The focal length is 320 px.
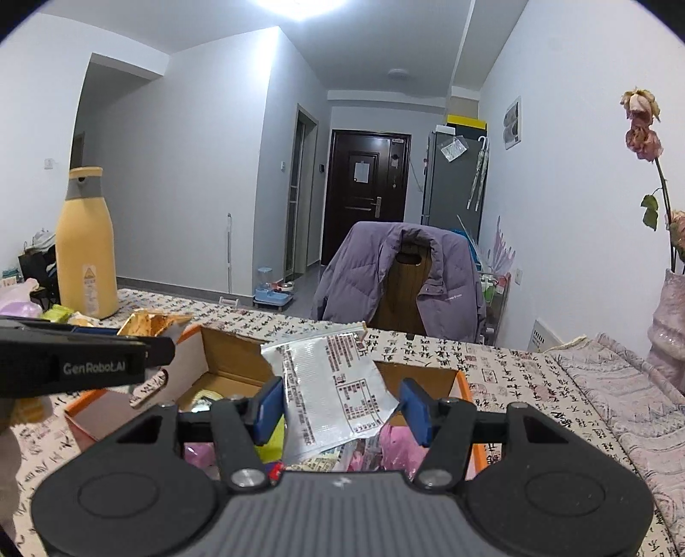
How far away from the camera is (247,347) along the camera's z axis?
0.374 m

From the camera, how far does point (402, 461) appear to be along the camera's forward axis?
0.197 meters

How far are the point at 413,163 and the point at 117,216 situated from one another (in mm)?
3918

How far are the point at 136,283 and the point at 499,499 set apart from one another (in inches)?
145.99

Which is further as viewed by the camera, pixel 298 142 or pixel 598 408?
pixel 298 142

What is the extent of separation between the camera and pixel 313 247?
14.771ft

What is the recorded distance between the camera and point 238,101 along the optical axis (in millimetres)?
2280

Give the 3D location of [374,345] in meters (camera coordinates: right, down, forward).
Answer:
(0.052, 0.060, 0.545)

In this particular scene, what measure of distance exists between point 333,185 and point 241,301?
2524mm

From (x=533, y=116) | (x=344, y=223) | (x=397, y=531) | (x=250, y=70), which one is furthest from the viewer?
(x=344, y=223)

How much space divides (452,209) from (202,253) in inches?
92.45

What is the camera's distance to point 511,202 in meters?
1.819

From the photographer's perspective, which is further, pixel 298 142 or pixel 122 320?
pixel 298 142

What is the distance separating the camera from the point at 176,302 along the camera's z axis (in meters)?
0.646

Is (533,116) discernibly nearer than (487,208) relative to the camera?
Yes

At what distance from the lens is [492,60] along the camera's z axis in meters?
1.971

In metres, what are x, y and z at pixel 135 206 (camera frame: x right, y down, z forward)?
(-2.192, -1.093, 2.715)

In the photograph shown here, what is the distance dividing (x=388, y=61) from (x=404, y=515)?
12.840ft

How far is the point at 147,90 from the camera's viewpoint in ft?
7.612

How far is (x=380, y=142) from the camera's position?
13.560 ft

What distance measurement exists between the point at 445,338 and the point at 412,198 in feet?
12.245

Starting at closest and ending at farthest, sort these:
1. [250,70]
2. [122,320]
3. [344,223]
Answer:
[122,320] < [250,70] < [344,223]

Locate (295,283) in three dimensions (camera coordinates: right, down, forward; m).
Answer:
(-0.552, -0.298, 3.623)
